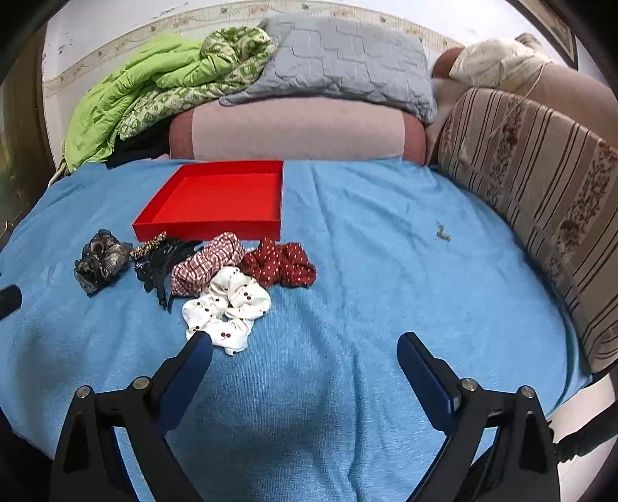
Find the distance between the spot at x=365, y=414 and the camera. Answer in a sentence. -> From the lens, the spot at x=365, y=414 is about 0.164 m away.
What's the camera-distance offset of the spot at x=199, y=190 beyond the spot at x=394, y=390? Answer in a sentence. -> The depth offset of the spot at x=199, y=190 relative to the spot at x=394, y=390 is 0.244 m.
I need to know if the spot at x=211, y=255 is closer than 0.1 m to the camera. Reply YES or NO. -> NO.
